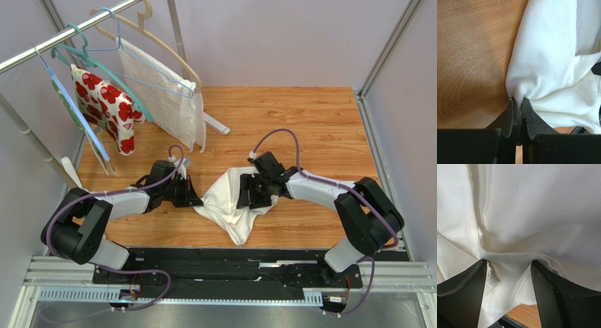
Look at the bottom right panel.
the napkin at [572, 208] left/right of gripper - Right
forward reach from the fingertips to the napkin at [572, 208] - 0.3 inches
